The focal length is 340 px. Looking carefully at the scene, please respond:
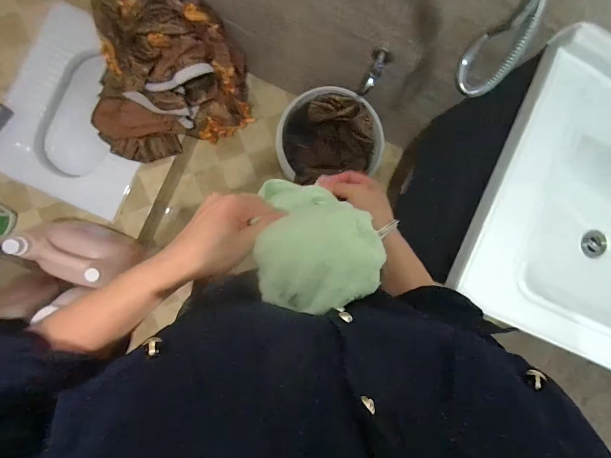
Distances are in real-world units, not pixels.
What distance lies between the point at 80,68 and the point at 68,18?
5.18 inches

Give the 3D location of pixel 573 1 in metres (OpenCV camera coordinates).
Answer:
(0.430, -0.363, 0.544)

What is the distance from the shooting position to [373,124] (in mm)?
980

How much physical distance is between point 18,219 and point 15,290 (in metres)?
0.230

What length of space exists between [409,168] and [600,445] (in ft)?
2.824

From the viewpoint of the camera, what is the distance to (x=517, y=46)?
35.6 cm

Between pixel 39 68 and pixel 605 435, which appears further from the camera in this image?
pixel 39 68

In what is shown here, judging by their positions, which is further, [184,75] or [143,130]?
[143,130]

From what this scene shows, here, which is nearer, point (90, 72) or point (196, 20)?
point (196, 20)

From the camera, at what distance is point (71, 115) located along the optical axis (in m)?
1.069

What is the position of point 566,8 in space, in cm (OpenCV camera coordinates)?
(42.8, -36.1, 55.7)

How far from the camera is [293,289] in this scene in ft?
1.033

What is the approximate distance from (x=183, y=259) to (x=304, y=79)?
93.9 cm

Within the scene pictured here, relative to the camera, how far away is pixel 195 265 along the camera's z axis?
318mm

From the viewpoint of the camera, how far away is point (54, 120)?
1048 mm

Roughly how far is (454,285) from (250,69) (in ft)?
3.410

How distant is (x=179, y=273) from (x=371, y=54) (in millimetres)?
784

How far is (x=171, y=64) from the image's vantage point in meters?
0.876

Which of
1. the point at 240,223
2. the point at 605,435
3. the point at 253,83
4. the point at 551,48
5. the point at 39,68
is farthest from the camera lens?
the point at 253,83

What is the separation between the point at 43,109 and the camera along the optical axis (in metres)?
1.020

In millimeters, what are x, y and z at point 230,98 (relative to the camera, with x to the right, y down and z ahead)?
(-230, -399, 1044)

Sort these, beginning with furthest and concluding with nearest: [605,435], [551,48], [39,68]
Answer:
[39,68]
[605,435]
[551,48]

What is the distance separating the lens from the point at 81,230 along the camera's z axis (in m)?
1.012
